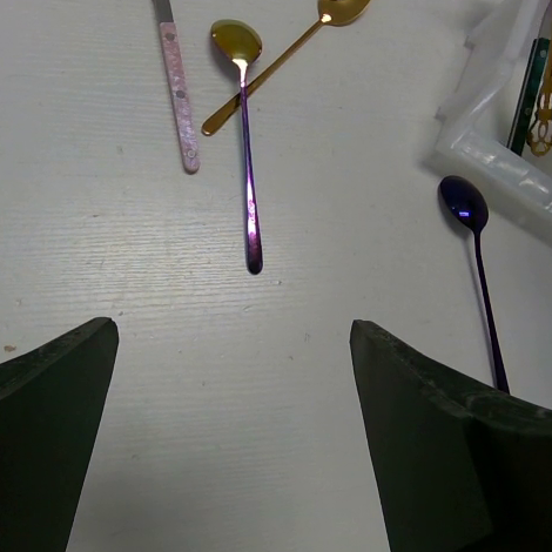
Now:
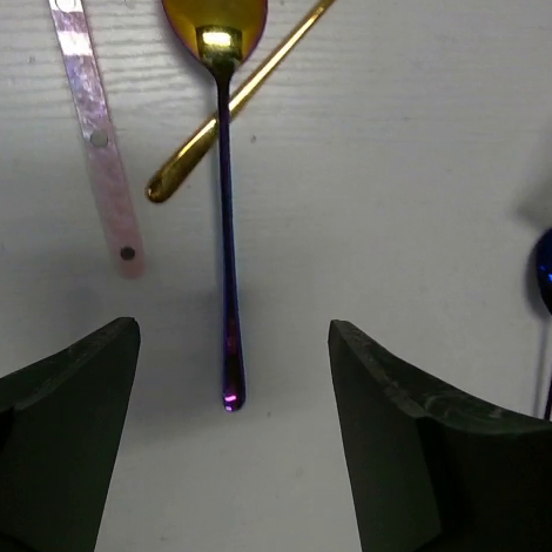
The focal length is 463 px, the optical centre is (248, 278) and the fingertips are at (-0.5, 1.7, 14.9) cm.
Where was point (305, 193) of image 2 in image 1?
[290, 140]
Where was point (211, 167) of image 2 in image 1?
[236, 120]
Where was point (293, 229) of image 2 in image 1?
[284, 158]
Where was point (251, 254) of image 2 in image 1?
[261, 169]
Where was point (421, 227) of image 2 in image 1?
[361, 166]
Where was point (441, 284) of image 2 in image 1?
[383, 204]
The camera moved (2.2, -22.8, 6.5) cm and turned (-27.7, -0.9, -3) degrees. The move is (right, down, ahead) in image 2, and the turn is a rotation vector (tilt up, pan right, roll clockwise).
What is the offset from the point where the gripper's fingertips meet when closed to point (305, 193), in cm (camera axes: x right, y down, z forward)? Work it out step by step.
Same point in image 1: (290, 140)
Lens distortion: small
With the camera's turn undone = (290, 140) rotated by (27.7, 0.9, 3) degrees = (330, -170)
Parallax in y = -170 - 193 = -363 px
Pixels from centre = -170 - 278 = -448 px
Depth = (focal length * move down - pixels from centre * move ahead) / parallax = (463 * (-22.8) - (-448) * 6.5) / (-363) = (-10556.4 - (-2912)) / (-363) = -7644.4 / (-363) = 21.1 cm
Right of the camera = (x - centre x) * depth / focal length = (305 - 248) * 21.1 / 463 = 2.6 cm
Down from the camera = (y - centre y) * depth / focal length = (193 - 278) * 21.1 / 463 = -3.9 cm
Offset = (right, down, depth) - fingertips = (2.6, -3.9, 21.1) - (-0.5, 1.7, 14.9) = (3.1, -5.6, 6.2) cm
Would closing now pinch that exact spot? no
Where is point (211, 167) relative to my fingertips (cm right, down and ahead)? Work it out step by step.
Same point in image 1: (236, 120)
Lens distortion: small
With the camera's turn undone = (236, 120) rotated by (27.7, 0.9, 3) degrees = (259, -211)
Parallax in y = -211 - 167 = -378 px
Pixels from centre = -211 - 278 = -489 px
Depth = (focal length * move down - pixels from centre * move ahead) / parallax = (463 * (-22.8) - (-489) * 6.5) / (-378) = (-10556.4 - (-3178.5)) / (-378) = -7377.9 / (-378) = 19.5 cm
Right of the camera = (x - centre x) * depth / focal length = (211 - 248) * 19.5 / 463 = -1.6 cm
Down from the camera = (y - centre y) * depth / focal length = (167 - 278) * 19.5 / 463 = -4.7 cm
Offset = (right, down, depth) - fingertips = (-1.6, -4.7, 19.5) - (-0.5, 1.7, 14.9) = (-1.1, -6.4, 4.6) cm
Would closing now pinch that exact spot? no
